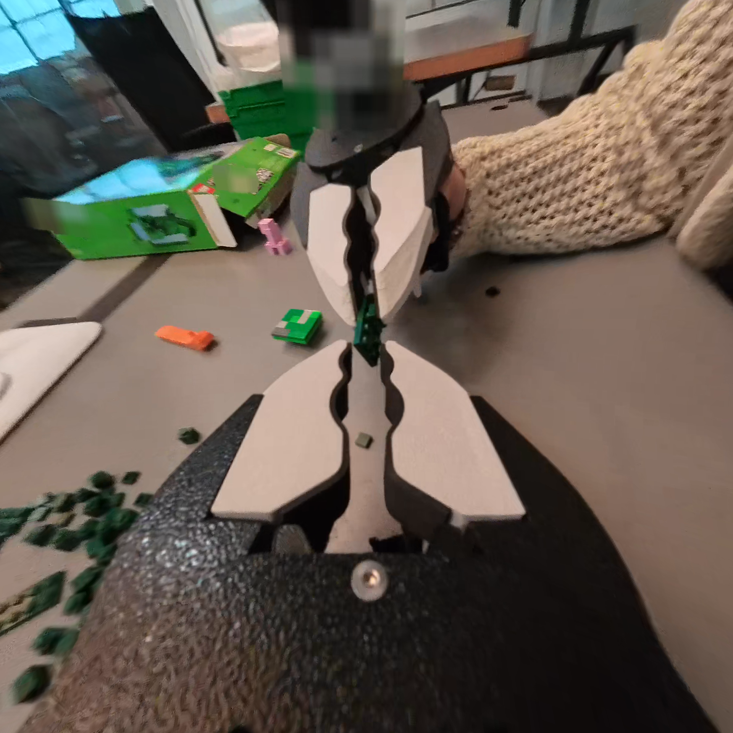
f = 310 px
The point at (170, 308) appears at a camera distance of 0.34 m.
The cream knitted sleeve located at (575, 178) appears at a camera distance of 0.25 m.
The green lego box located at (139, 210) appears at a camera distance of 0.40 m.
